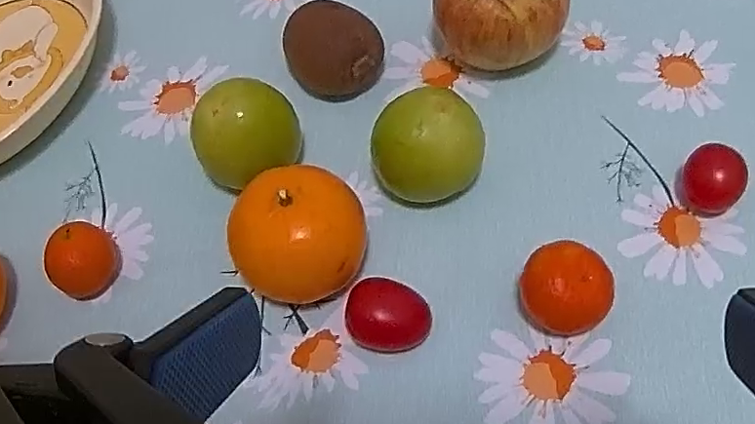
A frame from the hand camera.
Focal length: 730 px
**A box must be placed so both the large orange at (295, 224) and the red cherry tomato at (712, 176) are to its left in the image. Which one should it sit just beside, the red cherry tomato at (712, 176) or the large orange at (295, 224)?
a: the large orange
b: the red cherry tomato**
b: the red cherry tomato

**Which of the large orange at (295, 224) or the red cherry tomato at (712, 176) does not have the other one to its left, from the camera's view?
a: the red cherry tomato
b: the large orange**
b: the large orange

